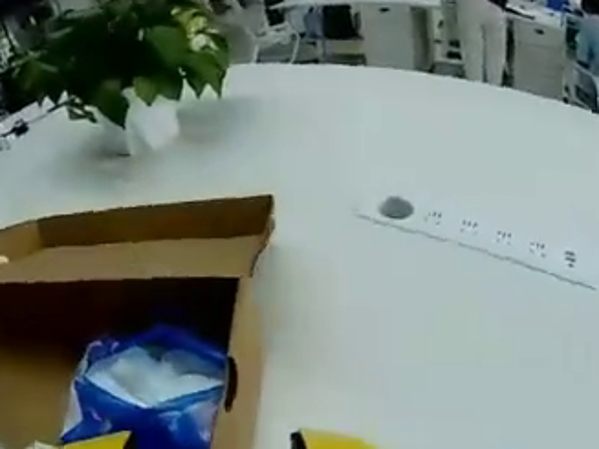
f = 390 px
Prompt: How much distance separates the camera from point (206,123)?
Response: 70.1 cm

Prompt: How much distance separates the camera from point (348,208)?
Response: 43.6 cm

Prompt: How much distance separates the camera from point (497,272)?
Response: 33.8 cm

Prompt: How much distance separates the camera from point (22,246)?
Response: 36.3 cm

Prompt: How much distance separates the camera from point (231,393)?
Response: 18.1 cm

Prompt: How much distance separates the camera from point (348,321)?
Response: 31.0 cm

Prompt: Between point (231,393) and point (348,208), what's the distance?
Response: 28.9 cm

